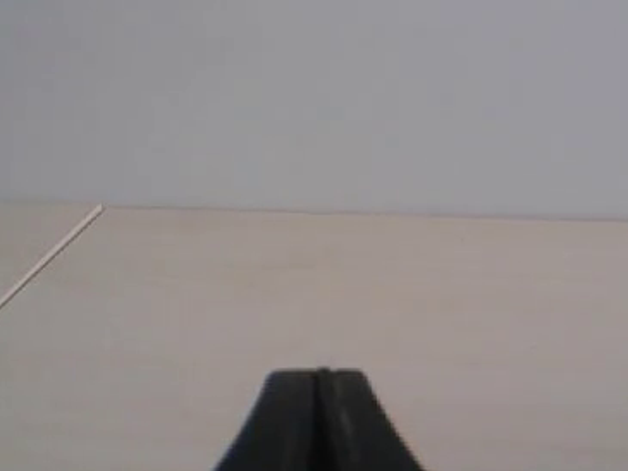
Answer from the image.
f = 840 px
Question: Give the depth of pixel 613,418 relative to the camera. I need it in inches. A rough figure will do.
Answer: It's roughly 18 in from the lens.

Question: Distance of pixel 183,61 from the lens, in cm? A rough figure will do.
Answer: Estimated at 67 cm.

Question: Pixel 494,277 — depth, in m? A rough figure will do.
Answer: Close to 0.61 m.

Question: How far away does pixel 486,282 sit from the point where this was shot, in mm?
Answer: Its depth is about 600 mm.

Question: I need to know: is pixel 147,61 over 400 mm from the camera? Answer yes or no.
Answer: yes

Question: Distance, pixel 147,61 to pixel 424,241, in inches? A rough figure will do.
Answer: Around 10 in.

